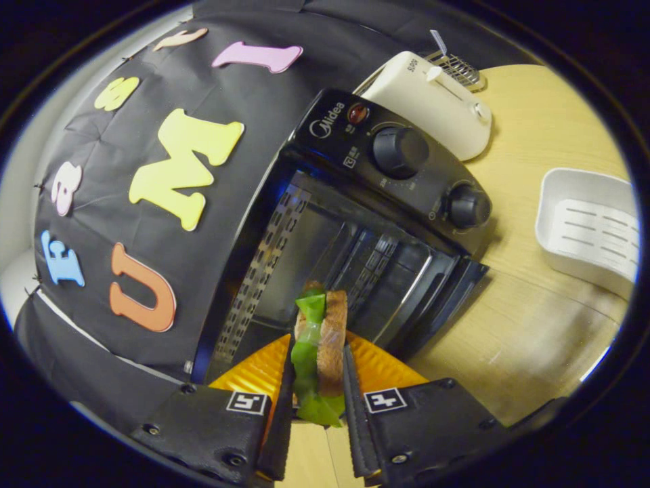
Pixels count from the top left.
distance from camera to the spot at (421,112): 0.186 m
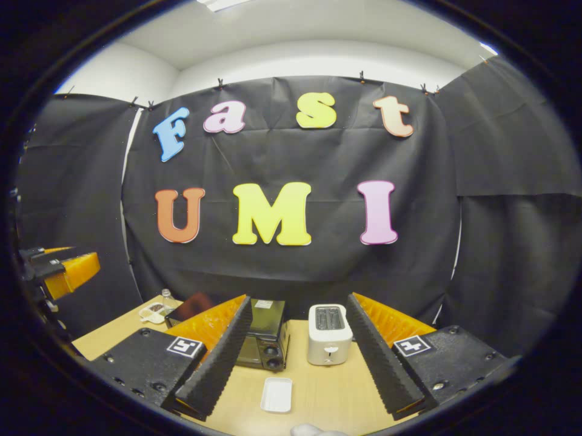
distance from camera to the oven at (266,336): 0.393 m
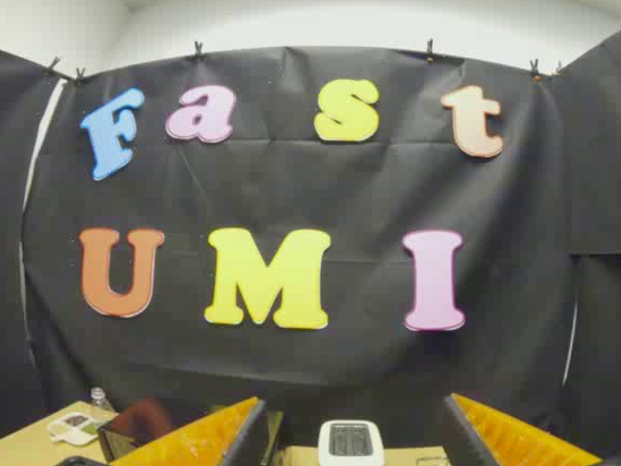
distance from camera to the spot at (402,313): 0.899 m
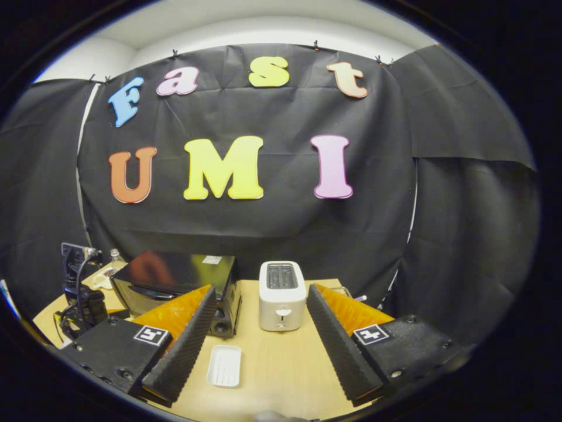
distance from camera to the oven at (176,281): 0.388 m
